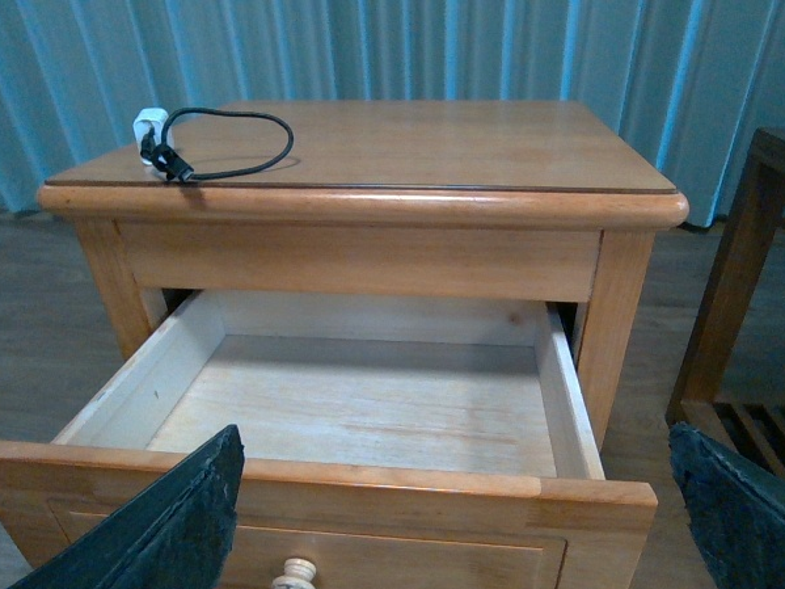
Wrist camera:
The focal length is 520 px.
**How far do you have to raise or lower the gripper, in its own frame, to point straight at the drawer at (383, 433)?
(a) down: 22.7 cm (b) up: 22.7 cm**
a

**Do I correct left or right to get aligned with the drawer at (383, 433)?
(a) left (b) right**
a

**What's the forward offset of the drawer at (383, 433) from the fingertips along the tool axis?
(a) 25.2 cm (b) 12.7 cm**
a

